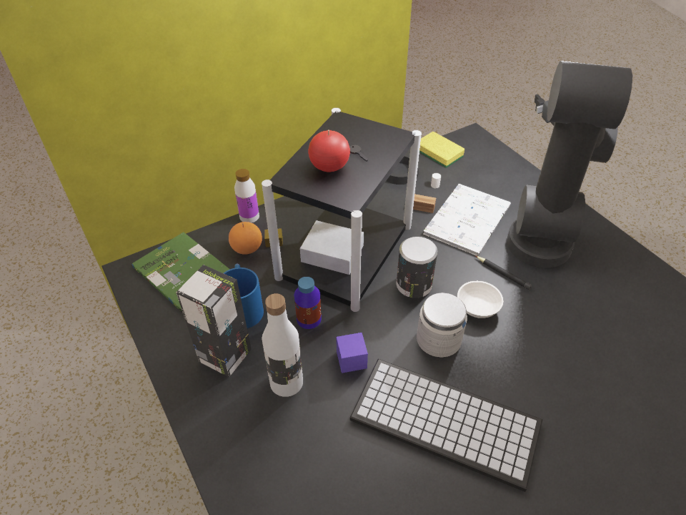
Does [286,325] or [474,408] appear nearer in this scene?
[286,325]

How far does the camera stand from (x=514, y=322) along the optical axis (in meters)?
1.140

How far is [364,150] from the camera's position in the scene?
110.3 centimetres

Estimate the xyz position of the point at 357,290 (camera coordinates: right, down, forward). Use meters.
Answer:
(0.028, 0.064, 1.114)

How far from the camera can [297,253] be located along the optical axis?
1.249 m

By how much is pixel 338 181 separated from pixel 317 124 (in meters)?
0.794

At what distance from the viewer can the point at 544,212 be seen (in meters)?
1.166

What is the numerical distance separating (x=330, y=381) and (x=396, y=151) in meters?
0.448

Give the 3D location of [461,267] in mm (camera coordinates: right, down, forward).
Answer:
(254, 22, 1240)

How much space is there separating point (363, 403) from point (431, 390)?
0.403 ft

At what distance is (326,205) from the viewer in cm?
100.2

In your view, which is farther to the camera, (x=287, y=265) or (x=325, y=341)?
(x=287, y=265)

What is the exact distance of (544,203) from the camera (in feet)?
3.806

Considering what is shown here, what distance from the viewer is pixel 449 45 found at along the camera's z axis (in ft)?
11.041

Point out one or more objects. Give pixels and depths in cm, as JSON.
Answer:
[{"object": "bottle", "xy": [246, 197], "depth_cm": 128.4}]

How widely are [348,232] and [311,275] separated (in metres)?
0.123

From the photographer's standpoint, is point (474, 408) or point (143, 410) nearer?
point (474, 408)

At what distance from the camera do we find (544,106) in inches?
58.13
